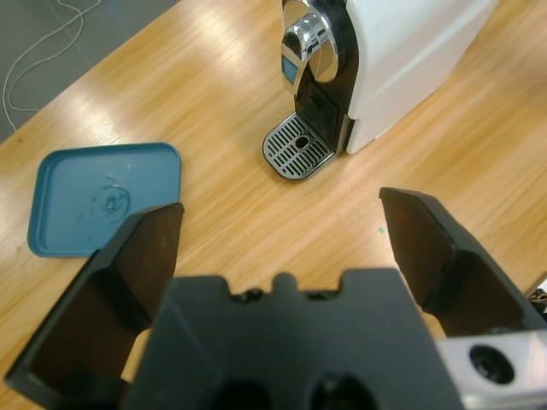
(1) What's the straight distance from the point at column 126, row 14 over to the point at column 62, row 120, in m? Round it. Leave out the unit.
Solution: 1.53
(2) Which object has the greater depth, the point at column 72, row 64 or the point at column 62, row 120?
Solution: point at column 72, row 64
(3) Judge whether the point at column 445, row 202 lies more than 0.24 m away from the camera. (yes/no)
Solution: Yes
